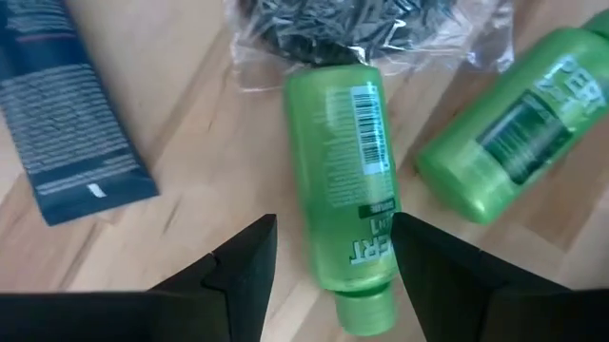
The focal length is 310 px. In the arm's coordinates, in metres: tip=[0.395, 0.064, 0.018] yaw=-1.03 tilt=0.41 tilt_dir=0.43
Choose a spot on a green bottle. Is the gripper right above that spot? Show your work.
Green bottle: at (344, 180)
Spot straight below the gripper: (340, 223)
Error right in the picture: about 0.001 m
Error up in the picture: about 0.016 m
Picture right, in the arm's axes = (cos(yaw), sin(yaw)) = (cos(-1.03), sin(-1.03)) = (0.515, -0.857)
Picture up, in the arm's axes = (-sin(yaw), cos(yaw)) = (0.857, 0.515)
Move = error right * picture right + error up * picture up = 0.001 * (0.515, -0.857) + 0.016 * (0.857, 0.515) = (0.014, 0.007) m
New position = tip + move = (0.395, 0.064) + (0.014, 0.007) = (0.409, 0.071) m
Distance to move = sqrt(0.014^2 + 0.007^2) = 0.016 m
Lined up (within 0.02 m)? 0.016 < 0.02, so yes
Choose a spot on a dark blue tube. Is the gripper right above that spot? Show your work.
Dark blue tube: at (66, 104)
Spot straight below the gripper: (340, 223)
Error right in the picture: about -0.102 m
Error up in the picture: about 0.044 m
Picture right, in the arm's axes = (cos(yaw), sin(yaw)) = (cos(-1.03), sin(-1.03)) = (0.515, -0.857)
Picture up, in the arm's axes = (-sin(yaw), cos(yaw)) = (0.857, 0.515)
Move = error right * picture right + error up * picture up = -0.102 * (0.515, -0.857) + 0.044 * (0.857, 0.515) = (-0.015, 0.110) m
New position = tip + move = (0.395, 0.064) + (-0.015, 0.110) = (0.380, 0.174) m
Distance to move = sqrt((-0.015)^2 + 0.110^2) = 0.111 m
Lined up (within 0.02 m)? 0.111 >= 0.02, so no
